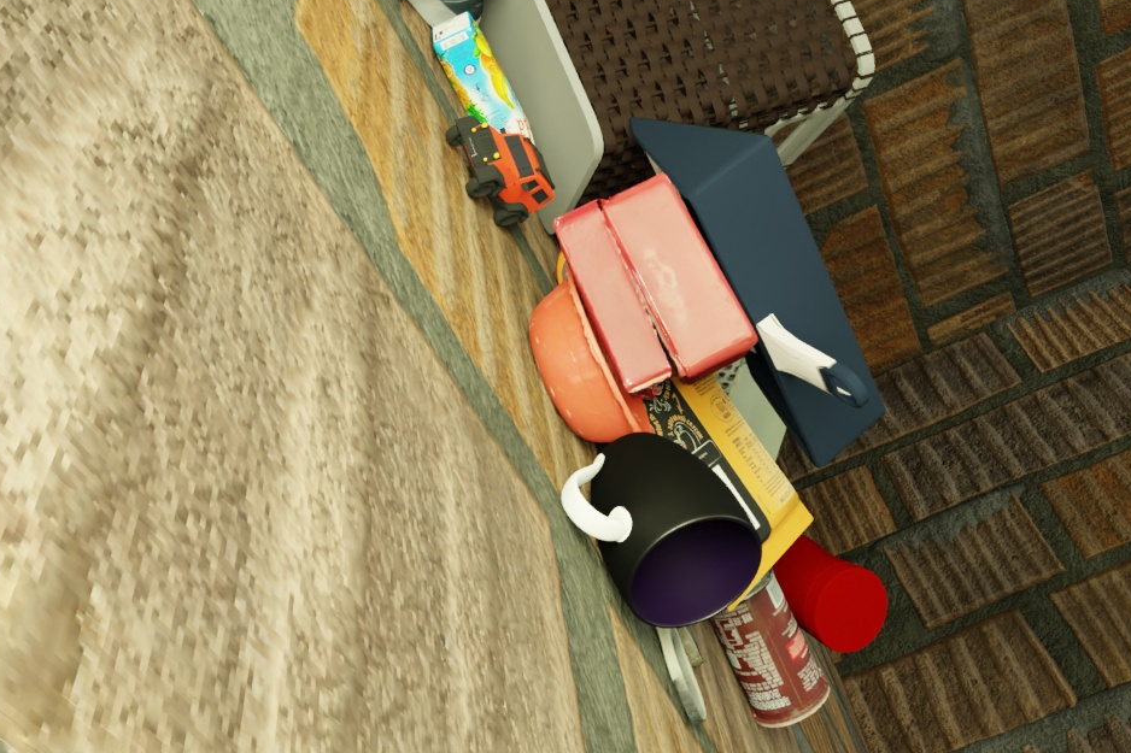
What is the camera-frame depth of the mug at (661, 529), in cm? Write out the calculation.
Edges: (609, 442), (722, 610)
Physical size parallel to the image plane ~ 11.7 cm
Size in the image = sqrt((722 - 609)**2 + (610 - 442)**2) = 202 px
Focal length ~ 1110 px
Depth = focal length * physical size / size in the image = 1110 * 11.7 / 202 = 64.3 cm
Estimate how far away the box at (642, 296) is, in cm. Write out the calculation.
Edges: (610, 197), (696, 379)
Physical size parallel to the image plane ~ 13.4 cm
Size in the image = sqrt((696 - 610)**2 + (379 - 197)**2) = 201 px
Depth = focal length * physical size / size in the image = 1110 * 13.4 / 201 = 74.0 cm
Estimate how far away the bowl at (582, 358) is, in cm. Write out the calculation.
Edges: (562, 280), (649, 433)
Physical size parallel to the image plane ~ 11.5 cm
Size in the image = sqrt((649 - 562)**2 + (433 - 280)**2) = 176 px
Depth = focal length * physical size / size in the image = 1110 * 11.5 / 176 = 72.5 cm
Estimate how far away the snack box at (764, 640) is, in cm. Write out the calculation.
Edges: (742, 601), (802, 720)
Physical size parallel to the image plane ~ 11.6 cm
Size in the image = sqrt((802 - 742)**2 + (720 - 601)**2) = 133 px
Depth = focal length * physical size / size in the image = 1110 * 11.6 / 133 = 96.8 cm
